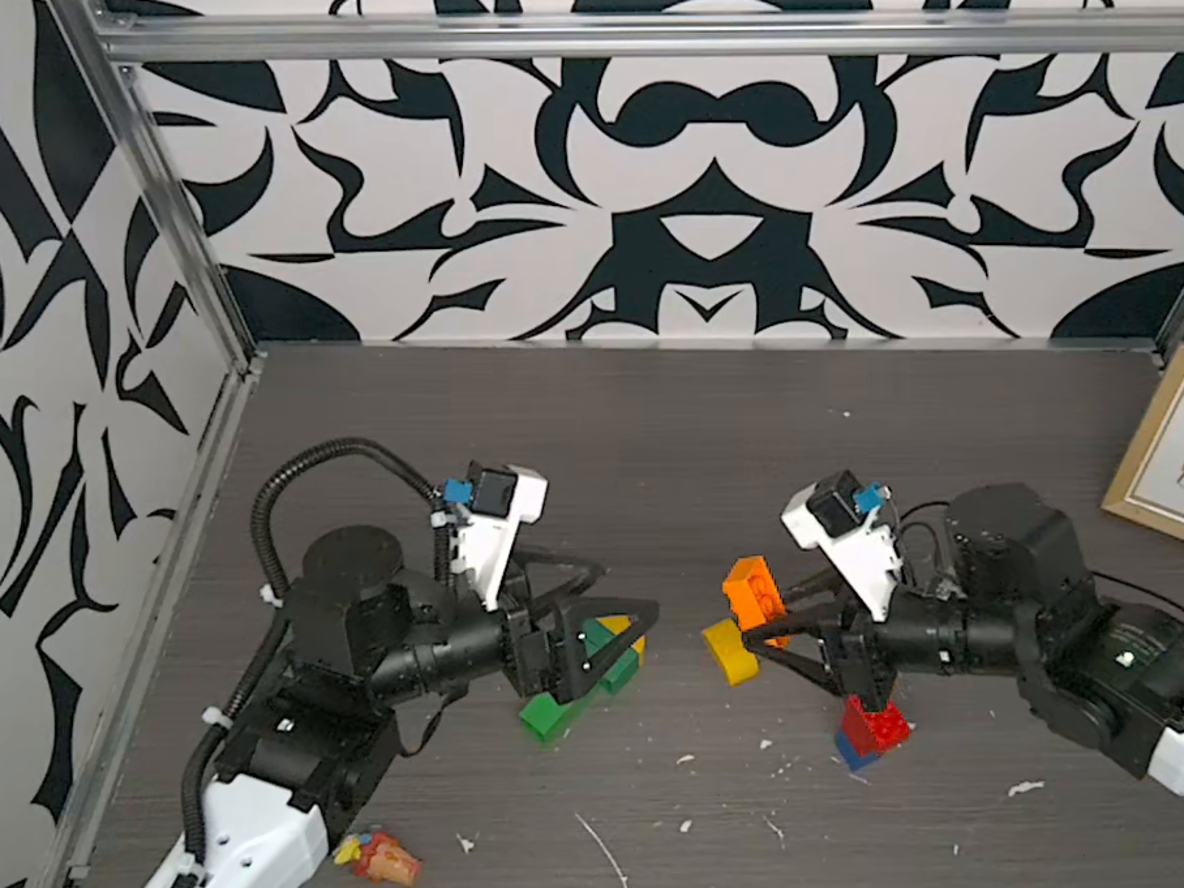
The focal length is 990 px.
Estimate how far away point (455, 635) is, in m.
0.63
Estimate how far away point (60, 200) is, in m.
0.92
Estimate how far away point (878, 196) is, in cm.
110.5
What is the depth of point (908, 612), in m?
0.63
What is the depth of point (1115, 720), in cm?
52.9
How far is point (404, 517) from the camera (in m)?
0.61
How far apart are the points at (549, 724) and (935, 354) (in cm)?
67.9
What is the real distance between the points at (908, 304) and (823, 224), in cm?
17.1
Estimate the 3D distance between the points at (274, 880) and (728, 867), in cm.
45.1
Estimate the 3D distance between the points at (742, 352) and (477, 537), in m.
0.66
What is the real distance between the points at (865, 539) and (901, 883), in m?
0.39
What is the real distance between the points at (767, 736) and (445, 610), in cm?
40.0
